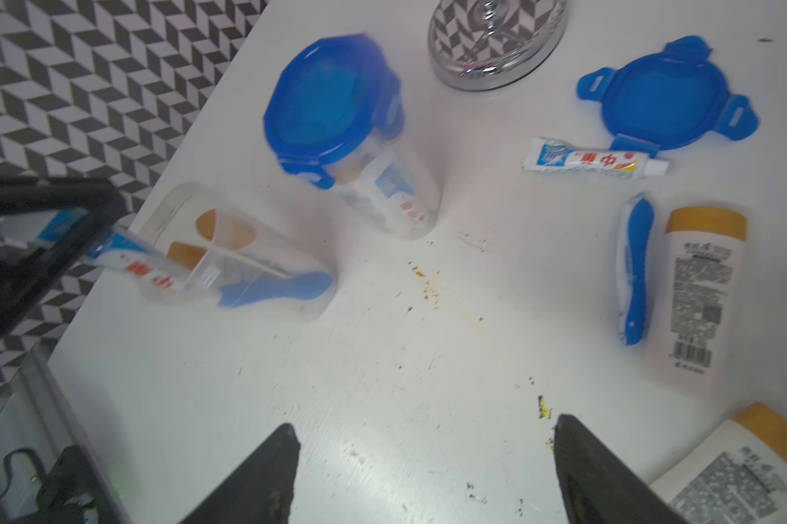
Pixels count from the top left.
**Question:** Current distance from fingertips to the loose blue lid at pixel (668, 100)?
[A] 478 mm [B] 319 mm
**Answer:** B

**Question:** How far are you from the blue toothbrush at pixel (278, 287)? Measure from the fingertips.
[A] 200 mm [B] 132 mm [C] 86 mm [D] 57 mm
**Answer:** A

**Question:** How much more must the gripper move forward for its fingers to be level with the toothpaste tube at pixel (135, 265)?
[A] 101 mm [B] 46 mm
**Answer:** A

**Question:** how much up/down does the arm need to go, in the gripper frame, to face the toothpaste tube at pixel (135, 265) straight on
**Answer:** Up by 4 mm.

**Question:** Lateral offset direction of the toothpaste tube at pixel (135, 265) relative to the TCP: left or right?
[A] left [B] right
**Answer:** A

